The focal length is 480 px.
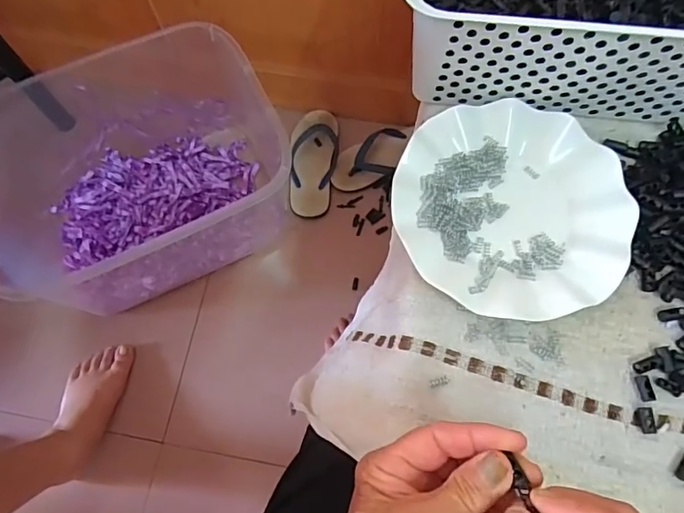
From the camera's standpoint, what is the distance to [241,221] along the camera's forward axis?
898 mm

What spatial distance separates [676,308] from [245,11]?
759mm

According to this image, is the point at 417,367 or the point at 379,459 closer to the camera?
the point at 379,459

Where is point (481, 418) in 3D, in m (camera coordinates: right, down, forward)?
(0.099, 0.115, 0.341)

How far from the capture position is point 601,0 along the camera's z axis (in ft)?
1.23

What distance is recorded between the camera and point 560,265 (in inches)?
14.68

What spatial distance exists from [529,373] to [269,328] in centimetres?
61.2

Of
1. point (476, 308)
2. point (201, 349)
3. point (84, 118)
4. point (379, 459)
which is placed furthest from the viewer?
point (84, 118)

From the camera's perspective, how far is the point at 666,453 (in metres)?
0.34

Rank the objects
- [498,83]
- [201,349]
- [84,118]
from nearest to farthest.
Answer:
[498,83], [201,349], [84,118]

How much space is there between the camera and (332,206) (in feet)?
3.05

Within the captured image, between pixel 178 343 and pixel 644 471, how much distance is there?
2.376 ft

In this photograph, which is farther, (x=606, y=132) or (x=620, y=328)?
(x=606, y=132)

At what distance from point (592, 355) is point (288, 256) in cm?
63.4

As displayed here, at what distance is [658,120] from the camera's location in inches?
16.25

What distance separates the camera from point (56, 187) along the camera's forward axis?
927 millimetres

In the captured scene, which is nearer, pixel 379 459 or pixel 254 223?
pixel 379 459

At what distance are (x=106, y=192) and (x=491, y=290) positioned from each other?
2.525ft

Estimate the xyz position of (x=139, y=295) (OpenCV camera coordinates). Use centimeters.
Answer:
(-35.8, 6.9, 84.8)

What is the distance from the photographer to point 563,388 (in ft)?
1.15

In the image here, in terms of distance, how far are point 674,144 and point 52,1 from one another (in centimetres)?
98.1

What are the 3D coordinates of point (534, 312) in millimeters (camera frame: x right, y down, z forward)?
(139, 40, 347)

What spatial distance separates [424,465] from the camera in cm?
26.5
